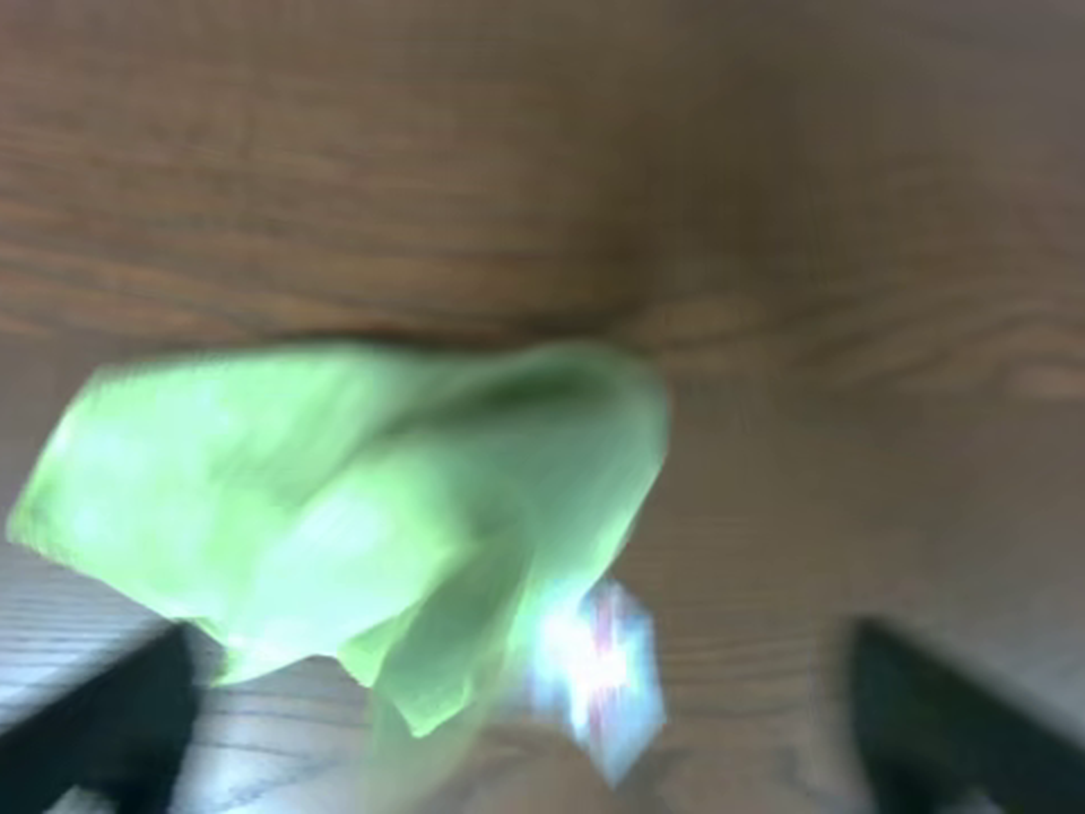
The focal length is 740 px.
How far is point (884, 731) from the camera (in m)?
0.08
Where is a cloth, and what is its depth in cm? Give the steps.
Position in the image: (315, 509)
Edges: (10, 540), (625, 540)
Apparent size = 625 − 10 = 615 px
Actual size ≈ 26.6 cm
Distance from the camera = focal length × actual size / apparent size = 740 × 26.6 / 615 = 32.0 cm
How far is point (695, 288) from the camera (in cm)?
36.1
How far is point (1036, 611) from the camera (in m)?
0.39
